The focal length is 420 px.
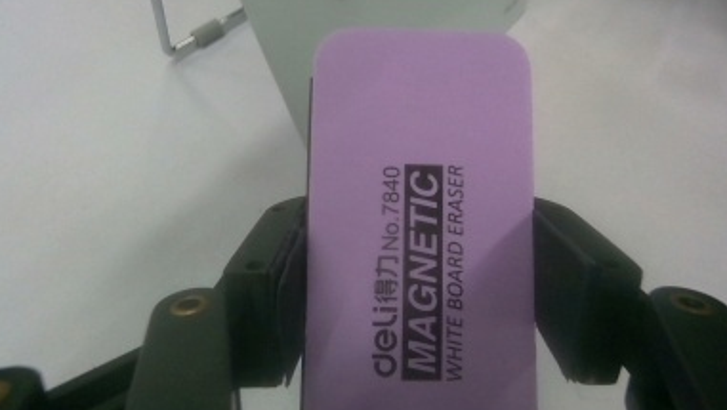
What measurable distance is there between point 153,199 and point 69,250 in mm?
40

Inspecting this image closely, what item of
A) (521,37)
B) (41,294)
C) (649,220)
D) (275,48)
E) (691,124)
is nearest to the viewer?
(275,48)

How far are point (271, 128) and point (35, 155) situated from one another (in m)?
0.12

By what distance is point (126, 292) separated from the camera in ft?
0.57

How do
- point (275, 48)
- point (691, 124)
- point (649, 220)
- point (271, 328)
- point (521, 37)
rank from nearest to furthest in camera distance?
point (271, 328)
point (275, 48)
point (649, 220)
point (691, 124)
point (521, 37)

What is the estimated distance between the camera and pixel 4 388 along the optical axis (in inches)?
2.15

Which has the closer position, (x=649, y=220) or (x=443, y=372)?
(x=443, y=372)

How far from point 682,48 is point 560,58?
98 millimetres

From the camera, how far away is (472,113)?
8.1 centimetres

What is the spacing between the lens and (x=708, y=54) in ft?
0.94

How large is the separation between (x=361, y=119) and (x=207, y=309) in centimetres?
4.4

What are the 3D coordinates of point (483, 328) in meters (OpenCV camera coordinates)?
(0.023, 0.023, 0.078)

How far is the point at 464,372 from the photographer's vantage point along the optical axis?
3.01 inches

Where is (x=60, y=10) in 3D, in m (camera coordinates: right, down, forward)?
(-0.194, -0.124, 0.267)

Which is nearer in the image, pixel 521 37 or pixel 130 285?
pixel 130 285

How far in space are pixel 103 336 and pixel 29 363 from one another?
0.03 meters

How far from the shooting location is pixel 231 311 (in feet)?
0.22

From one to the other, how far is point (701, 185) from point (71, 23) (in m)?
0.39

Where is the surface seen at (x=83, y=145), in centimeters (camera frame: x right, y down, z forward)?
(-14.3, -3.0, 21.3)

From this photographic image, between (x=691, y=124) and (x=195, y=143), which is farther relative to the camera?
(x=691, y=124)

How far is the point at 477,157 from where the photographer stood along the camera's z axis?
0.264 ft

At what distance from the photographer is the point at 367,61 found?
0.08m

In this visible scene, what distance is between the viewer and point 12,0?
0.881ft
